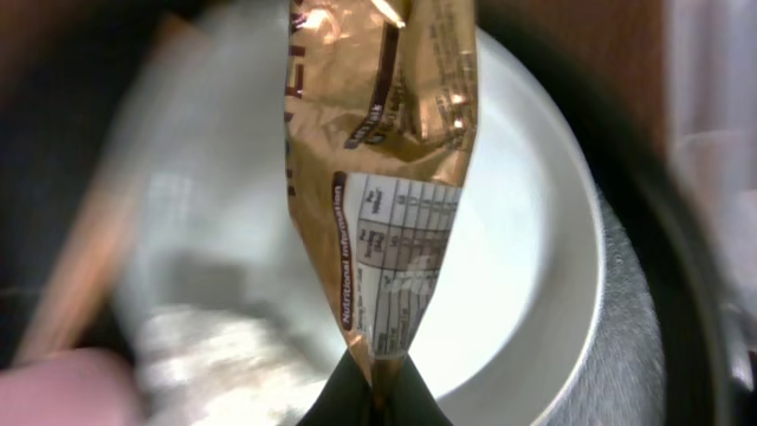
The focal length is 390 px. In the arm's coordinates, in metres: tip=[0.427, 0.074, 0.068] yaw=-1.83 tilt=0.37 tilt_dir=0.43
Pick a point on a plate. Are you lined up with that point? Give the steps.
Plate: at (219, 258)
Spot straight below the gripper: (412, 276)
Gap right in the image ≈ -0.089 m
Gap up in the image ≈ 0.001 m
Image right, in the arm's axes = (cos(yaw), sin(yaw)) = (cos(-1.83), sin(-1.83)) = (-0.256, -0.967)
Image up, in the arm's axes = (-sin(yaw), cos(yaw)) = (0.967, -0.256)
Move = gap right × image right + gap up × image up = -0.089 × (-0.256, -0.967) + 0.001 × (0.967, -0.256) = (0.024, 0.086) m
New position = tip + move = (0.427, 0.074) + (0.024, 0.086) = (0.451, 0.160) m
Distance to move = √(0.024² + 0.086²) = 0.089 m
Lined up (within 0.02 m)? 0.089 ≥ 0.02, so no
